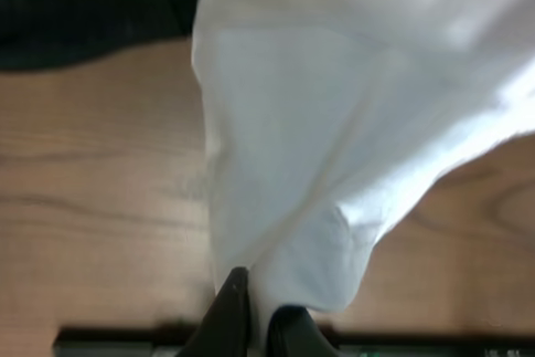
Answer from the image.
In the camera on the hand, the black garment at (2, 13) is how much up or down from the gripper center line?
5.2 cm up.
Does the TCP fall short of the black garment after 40 cm along its heading? (Y/N)
N.
teleop check: sideways distance from claw to the black garment?
19.7 cm left.
